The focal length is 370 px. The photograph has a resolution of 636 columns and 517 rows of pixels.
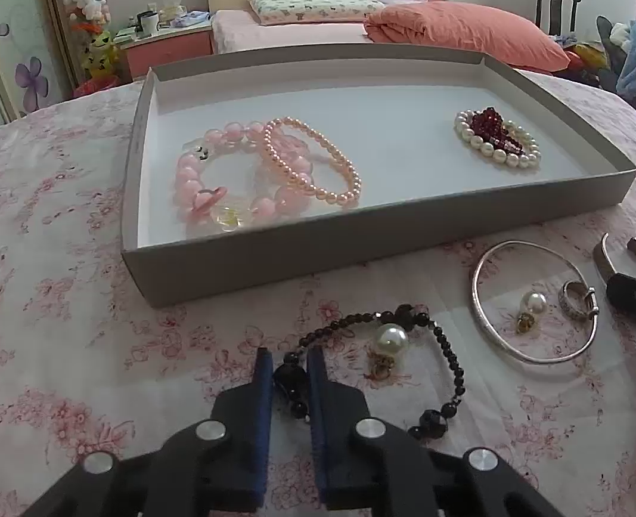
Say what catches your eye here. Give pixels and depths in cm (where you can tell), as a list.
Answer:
- thin silver bangle (536, 306)
- grey tray (351, 252): 14.9 cm
- ring (577, 297)
- black bead bracelet (452, 359)
- pearl earring (390, 344): 12.6 cm
- orange duvet (464, 31): 98.0 cm

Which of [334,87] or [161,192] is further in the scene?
[334,87]

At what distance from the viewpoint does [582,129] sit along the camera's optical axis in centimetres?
23.2

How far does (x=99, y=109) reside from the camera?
271 millimetres

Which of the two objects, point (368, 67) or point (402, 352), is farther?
point (368, 67)

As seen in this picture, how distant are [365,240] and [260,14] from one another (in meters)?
1.773

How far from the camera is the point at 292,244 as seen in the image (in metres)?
0.135

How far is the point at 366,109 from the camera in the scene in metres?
0.256

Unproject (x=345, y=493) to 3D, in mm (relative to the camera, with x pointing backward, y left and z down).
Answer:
(-61, -6, 46)

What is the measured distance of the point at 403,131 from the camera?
0.238 metres

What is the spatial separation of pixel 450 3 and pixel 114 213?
1.489m

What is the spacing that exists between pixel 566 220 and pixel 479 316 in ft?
0.370

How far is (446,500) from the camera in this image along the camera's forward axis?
6.1cm

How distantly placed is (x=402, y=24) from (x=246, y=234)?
4.384 ft

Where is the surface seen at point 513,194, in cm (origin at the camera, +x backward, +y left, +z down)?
(-15.3, -9.2, -3.0)

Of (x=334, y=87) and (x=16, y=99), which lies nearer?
(x=334, y=87)

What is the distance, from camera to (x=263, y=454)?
6.9 centimetres

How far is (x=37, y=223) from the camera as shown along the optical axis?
172 millimetres
